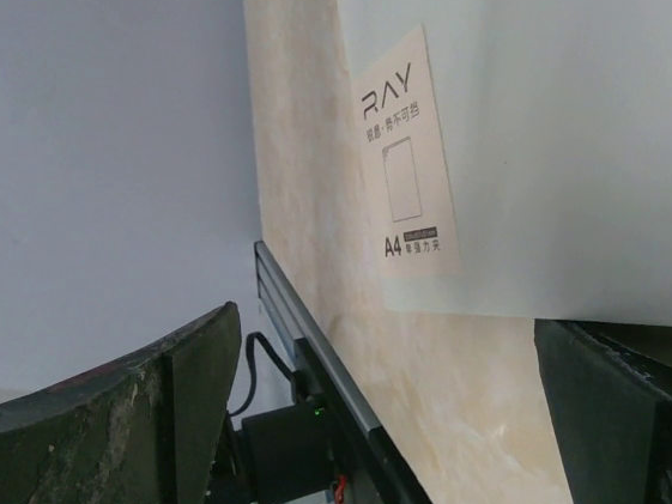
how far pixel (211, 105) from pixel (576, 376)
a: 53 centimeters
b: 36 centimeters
a

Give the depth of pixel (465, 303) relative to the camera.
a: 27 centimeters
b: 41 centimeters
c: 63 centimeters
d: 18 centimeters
d

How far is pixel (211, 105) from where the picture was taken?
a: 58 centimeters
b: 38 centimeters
a

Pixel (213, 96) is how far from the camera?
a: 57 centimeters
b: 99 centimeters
a

